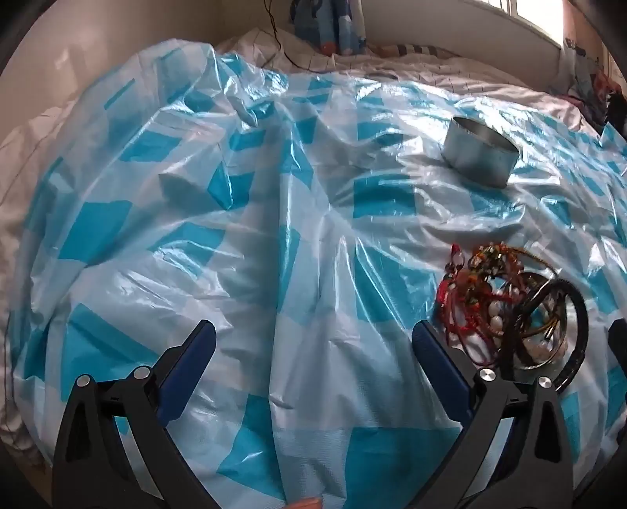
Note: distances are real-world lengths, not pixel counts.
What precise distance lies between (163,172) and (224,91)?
220 mm

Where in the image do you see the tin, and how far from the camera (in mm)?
(480, 155), 194 mm

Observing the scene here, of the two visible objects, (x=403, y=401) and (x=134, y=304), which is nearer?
(x=403, y=401)

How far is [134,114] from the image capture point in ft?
0.518

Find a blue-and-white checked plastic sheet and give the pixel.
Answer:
(274, 196)

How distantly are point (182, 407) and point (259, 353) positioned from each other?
57 mm

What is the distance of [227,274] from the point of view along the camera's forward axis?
6.14 inches

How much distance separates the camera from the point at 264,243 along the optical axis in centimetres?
17.2

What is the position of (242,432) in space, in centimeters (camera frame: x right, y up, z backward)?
(-3.3, -8.6, -9.1)

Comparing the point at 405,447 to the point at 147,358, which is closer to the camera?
the point at 405,447

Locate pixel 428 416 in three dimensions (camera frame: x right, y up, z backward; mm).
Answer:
(52, -71, -79)

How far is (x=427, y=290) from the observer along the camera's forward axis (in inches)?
5.18

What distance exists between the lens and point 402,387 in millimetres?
91

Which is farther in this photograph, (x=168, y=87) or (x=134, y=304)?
(x=168, y=87)

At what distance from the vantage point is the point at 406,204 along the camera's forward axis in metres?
0.192

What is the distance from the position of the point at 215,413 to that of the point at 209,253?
0.352 feet

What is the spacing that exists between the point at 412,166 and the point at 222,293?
0.213 meters

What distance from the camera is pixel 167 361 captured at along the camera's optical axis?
71mm

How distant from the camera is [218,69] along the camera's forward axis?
280 mm
